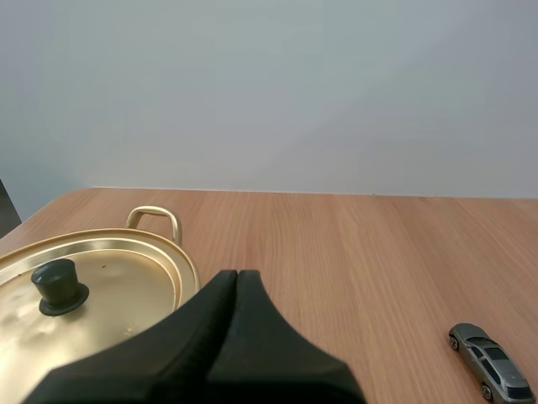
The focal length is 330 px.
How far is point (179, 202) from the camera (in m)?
0.474
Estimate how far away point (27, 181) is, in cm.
51.9
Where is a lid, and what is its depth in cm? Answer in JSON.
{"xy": [92, 291], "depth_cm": 22.3}
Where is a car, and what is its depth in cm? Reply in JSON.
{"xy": [491, 373], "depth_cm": 22.6}
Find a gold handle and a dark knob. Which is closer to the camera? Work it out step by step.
Gold handle: at (155, 224), depth ≈ 42.2 cm
Dark knob: at (59, 285), depth ≈ 19.6 cm
Compare the depths: 19.6 < 42.2
Closer to the camera: dark knob
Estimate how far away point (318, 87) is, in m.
0.430
